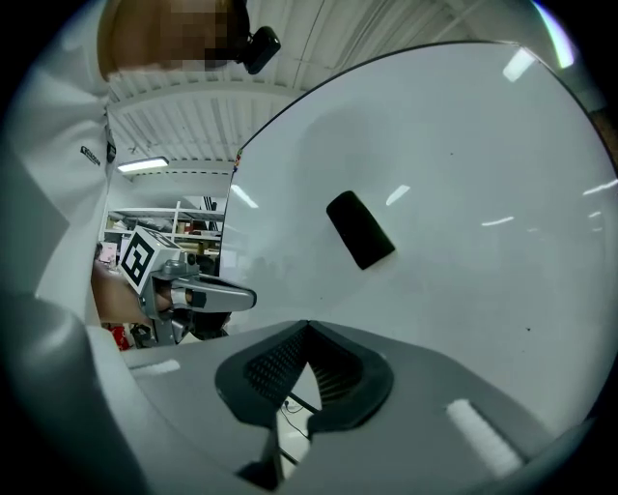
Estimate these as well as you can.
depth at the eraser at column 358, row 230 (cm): 22.6
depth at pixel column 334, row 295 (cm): 23.8
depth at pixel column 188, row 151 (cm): 221.2
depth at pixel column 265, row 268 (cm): 36.7
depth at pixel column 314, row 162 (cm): 30.9
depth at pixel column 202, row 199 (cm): 346.0
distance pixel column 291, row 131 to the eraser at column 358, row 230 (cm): 41.1
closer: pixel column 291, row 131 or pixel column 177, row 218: pixel column 291, row 131
